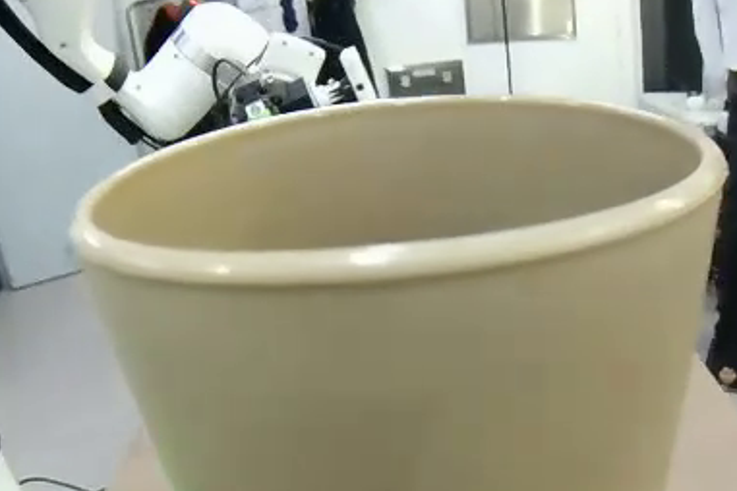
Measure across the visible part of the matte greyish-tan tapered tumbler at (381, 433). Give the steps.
True size ~ 6.2 cm
Edges: (149, 433), (676, 433)
Size in pixels = 676 - 149 = 527 px
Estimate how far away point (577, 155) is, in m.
0.110
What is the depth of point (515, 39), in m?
3.539
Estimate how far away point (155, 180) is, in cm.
9.8
